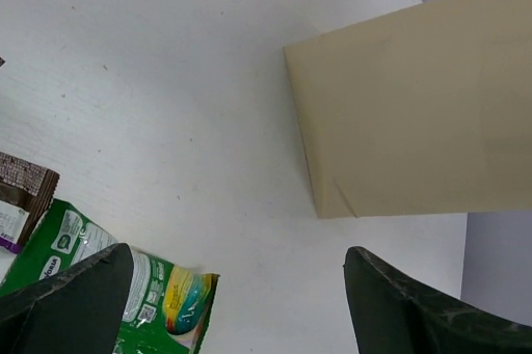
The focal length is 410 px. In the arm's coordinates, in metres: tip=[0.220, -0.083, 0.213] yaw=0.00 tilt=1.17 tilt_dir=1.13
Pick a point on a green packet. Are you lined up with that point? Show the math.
Green packet: at (167, 308)
Going straight down, the gripper lands at: (60, 251)
Offset right in the image: about 0.079 m
Offset up in the image: about -0.045 m
Image right, in the arm's axes = (cos(yaw), sin(yaw)) = (cos(0.00), sin(0.00)) = (1.000, 0.000)
Image up, in the arm's axes = (-sin(yaw), cos(yaw)) = (0.000, 1.000)
Move = offset right * image right + offset up * image up = 0.079 * (1.000, 0.000) + (-0.045) * (0.000, 1.000) = (0.079, -0.045) m
New position = tip + move = (0.220, -0.083) + (0.079, -0.045) = (0.299, -0.128) m
Distance to move = sqrt(0.079^2 + (-0.045)^2) = 0.091 m
Lined up (within 0.02 m)? 0.091 >= 0.02, so no
